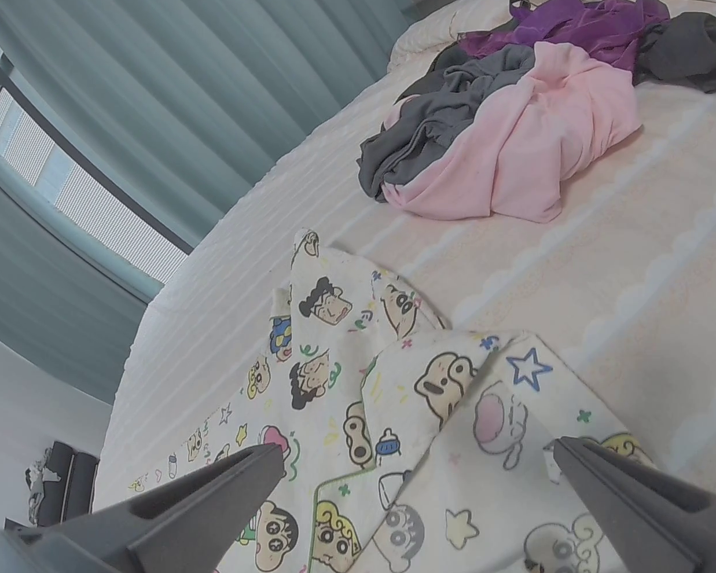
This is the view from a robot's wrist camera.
<question>How far is the point at (462, 445) from where the picture was taken, in centimeters? A rough figure will do. Tell me briefly.</question>
<answer>About 15 cm from the camera.</answer>
<question>I need to know which of the point at (272, 102) and the point at (496, 195) is farther from the camera. Tell me briefly.</question>
<answer>The point at (272, 102) lies farther out.</answer>
<question>Seen from the camera, which is farther off, the point at (523, 304) or the point at (239, 89)? Tell me briefly.</question>
<answer>The point at (239, 89), it's more distant.</answer>
<question>How far does the camera sit from the point at (235, 230), in centimeters? A rough figure will do. Tell me briefly.</question>
<answer>Around 86 cm.</answer>
<question>Where along the depth axis is the point at (291, 382), counting from the camera, in centimeters? A rough figure will do. Tell me briefly.</question>
<answer>Around 28 cm.</answer>
